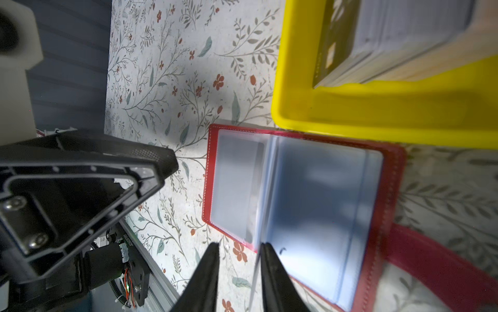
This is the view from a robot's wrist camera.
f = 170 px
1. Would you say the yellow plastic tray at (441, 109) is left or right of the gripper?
right
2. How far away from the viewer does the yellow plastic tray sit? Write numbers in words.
three inches
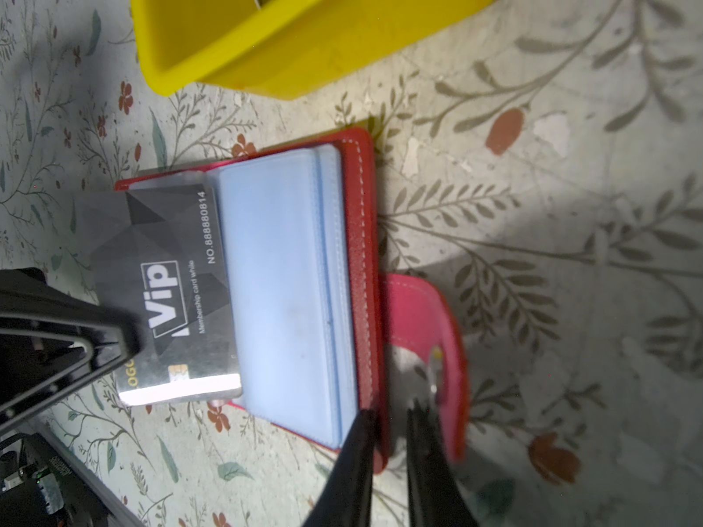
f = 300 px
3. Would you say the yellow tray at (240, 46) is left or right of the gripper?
left
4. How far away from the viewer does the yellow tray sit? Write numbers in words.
two inches
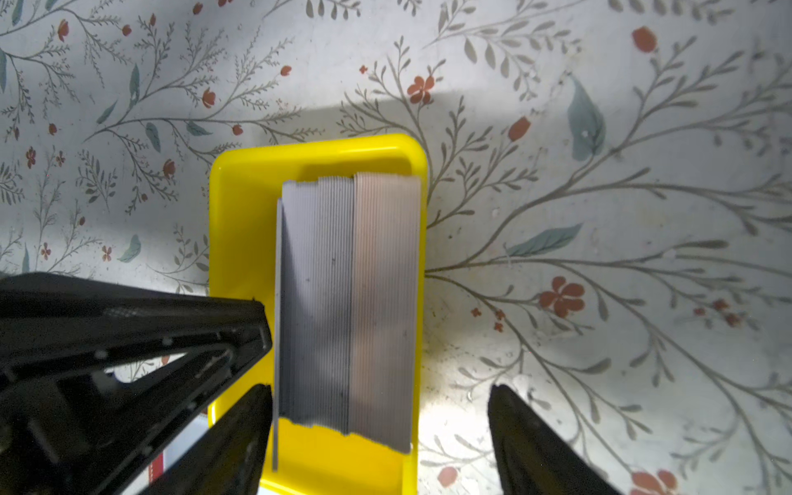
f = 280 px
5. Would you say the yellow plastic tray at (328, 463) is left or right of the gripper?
left
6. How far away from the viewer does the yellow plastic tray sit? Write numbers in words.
five inches
